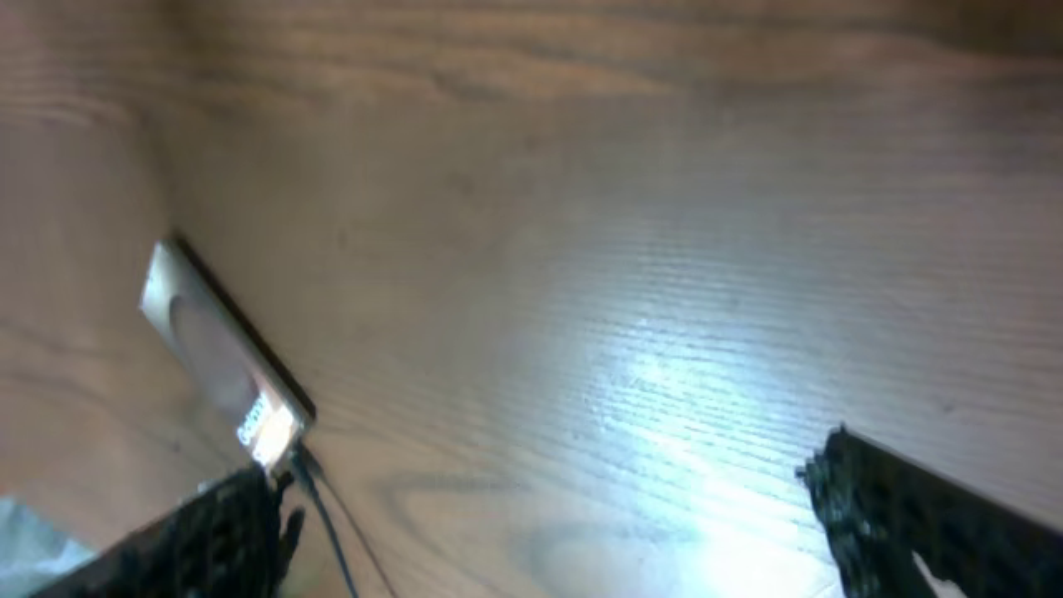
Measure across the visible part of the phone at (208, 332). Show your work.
Physical size: about 16.0 cm
Edge pixels: (151, 256), (293, 445)
Apparent size = sqrt((293 - 151)^2 + (445 - 256)^2) = 236 px
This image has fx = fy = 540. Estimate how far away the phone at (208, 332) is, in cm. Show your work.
Depth = focal length * physical size / apparent size = 540 * 16.0 / 236 = 36.6 cm
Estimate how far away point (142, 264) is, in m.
0.389
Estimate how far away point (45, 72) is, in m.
0.387
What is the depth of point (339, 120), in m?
0.265
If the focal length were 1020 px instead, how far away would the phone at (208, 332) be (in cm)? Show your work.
Depth = focal length * physical size / apparent size = 1020 * 16.0 / 236 = 69.2 cm
